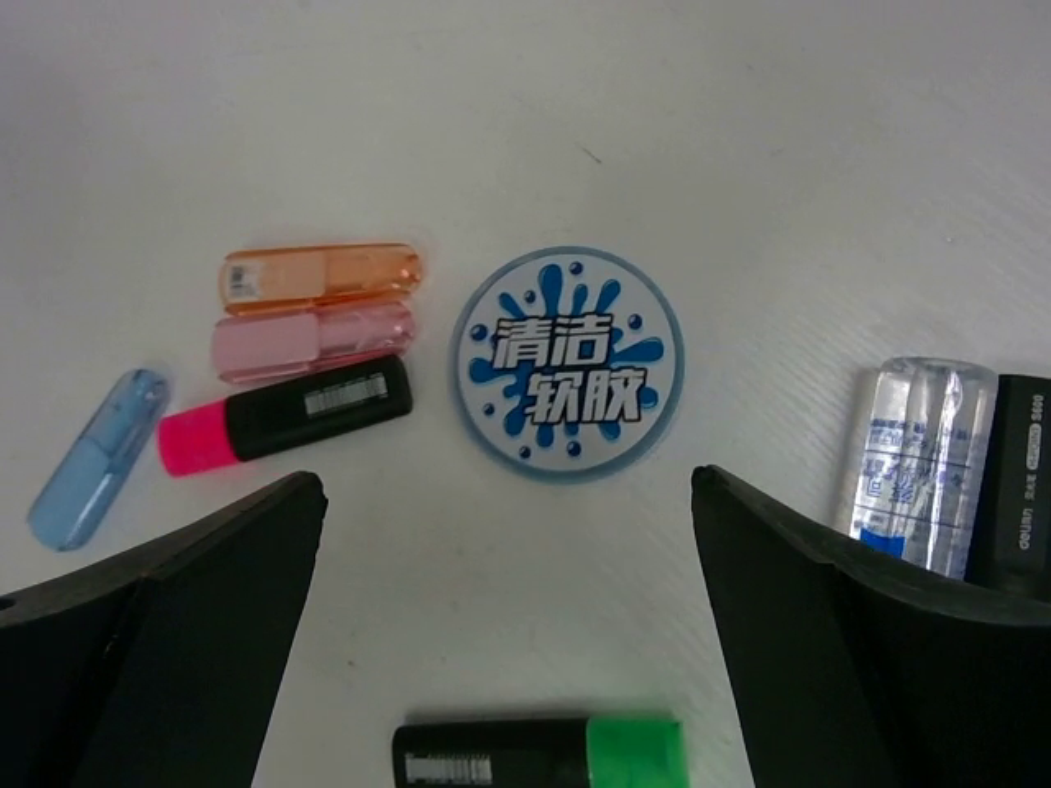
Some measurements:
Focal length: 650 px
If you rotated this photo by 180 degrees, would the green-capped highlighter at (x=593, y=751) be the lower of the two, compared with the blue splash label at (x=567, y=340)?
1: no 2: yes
1
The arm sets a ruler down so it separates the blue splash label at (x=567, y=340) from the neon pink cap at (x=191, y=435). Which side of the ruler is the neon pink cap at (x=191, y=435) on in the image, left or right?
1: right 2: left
2
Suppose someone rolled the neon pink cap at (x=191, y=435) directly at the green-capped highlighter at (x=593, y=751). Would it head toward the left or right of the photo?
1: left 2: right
2
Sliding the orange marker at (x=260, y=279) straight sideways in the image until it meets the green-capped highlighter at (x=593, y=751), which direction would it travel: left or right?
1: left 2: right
2
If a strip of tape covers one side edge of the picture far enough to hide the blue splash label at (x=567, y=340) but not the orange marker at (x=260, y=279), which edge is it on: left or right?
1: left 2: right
2
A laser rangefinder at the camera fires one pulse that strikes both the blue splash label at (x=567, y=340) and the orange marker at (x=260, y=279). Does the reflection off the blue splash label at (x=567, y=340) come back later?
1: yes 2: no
2
